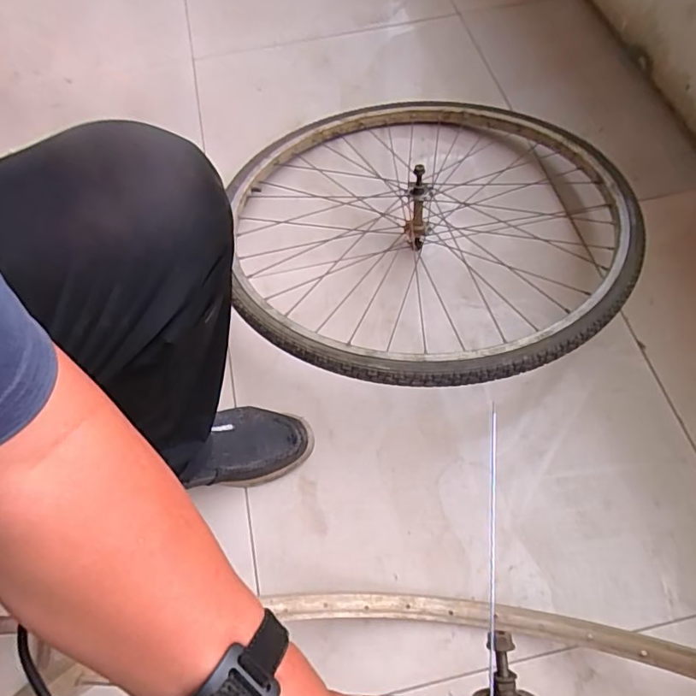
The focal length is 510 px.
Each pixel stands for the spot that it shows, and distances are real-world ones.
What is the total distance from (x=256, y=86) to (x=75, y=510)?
1.042m

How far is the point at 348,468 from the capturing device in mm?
688

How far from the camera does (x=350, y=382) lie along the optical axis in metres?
0.725

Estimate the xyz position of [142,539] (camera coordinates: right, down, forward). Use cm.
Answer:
(-10.1, 9.4, 25.0)

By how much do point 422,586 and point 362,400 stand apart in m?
0.248

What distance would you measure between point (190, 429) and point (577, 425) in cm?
50.3

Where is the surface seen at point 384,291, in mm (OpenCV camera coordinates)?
(58, -90, 817)

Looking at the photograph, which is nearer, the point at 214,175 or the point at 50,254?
the point at 50,254

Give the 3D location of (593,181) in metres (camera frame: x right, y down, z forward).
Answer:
(0.364, -0.246, 0.756)

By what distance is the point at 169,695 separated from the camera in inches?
9.94

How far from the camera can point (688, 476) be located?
65.1 centimetres

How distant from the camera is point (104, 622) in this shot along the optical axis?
24.1cm

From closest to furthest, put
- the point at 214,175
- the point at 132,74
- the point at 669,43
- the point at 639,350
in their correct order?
the point at 214,175 < the point at 639,350 < the point at 669,43 < the point at 132,74

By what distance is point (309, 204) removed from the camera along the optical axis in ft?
2.655

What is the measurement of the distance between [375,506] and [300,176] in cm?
55.2

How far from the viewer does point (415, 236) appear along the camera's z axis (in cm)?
79.5

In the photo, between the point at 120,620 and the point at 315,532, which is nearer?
the point at 120,620

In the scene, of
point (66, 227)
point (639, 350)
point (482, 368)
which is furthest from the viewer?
point (639, 350)

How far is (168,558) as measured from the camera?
25.6 cm

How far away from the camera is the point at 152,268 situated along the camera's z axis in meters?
0.327

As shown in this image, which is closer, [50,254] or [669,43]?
[50,254]

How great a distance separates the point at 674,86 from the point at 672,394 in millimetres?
519

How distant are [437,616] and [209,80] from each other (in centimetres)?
113.2
